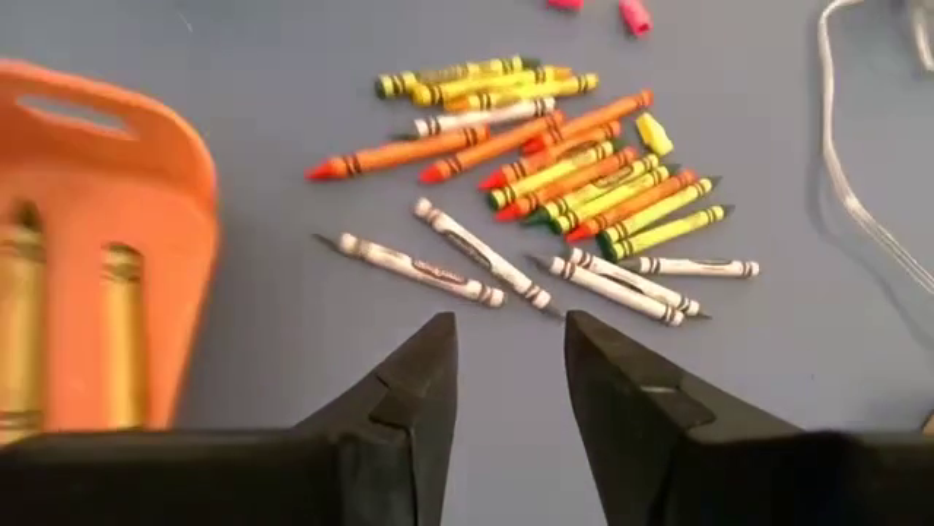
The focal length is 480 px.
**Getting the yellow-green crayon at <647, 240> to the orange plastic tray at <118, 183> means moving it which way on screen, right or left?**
left

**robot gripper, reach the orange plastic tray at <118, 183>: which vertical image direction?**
up

